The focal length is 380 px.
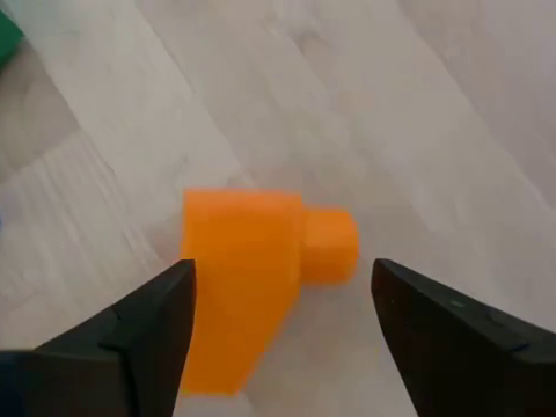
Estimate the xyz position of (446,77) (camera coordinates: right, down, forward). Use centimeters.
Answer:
(6.7, -5.3, 15.7)

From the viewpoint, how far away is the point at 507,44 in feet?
0.528

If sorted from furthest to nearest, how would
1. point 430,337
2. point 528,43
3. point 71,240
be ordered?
point 528,43 → point 71,240 → point 430,337

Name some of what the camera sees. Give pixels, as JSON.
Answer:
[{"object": "orange brick", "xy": [257, 278]}]

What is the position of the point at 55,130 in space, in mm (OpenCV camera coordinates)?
(-90, -31, 144)

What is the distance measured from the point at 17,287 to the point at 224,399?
0.088 m

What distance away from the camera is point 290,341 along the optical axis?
0.138 meters

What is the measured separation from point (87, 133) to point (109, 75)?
26 millimetres

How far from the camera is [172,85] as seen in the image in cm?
15.0

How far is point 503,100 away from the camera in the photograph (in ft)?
0.515

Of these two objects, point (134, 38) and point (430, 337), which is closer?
point (430, 337)

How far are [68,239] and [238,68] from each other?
9.5 cm

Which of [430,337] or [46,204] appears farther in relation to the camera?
[46,204]

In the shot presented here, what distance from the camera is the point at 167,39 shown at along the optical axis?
0.153 metres

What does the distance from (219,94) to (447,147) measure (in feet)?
0.304

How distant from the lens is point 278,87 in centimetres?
15.2

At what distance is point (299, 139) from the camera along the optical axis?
5.89 inches

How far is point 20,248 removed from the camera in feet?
0.447
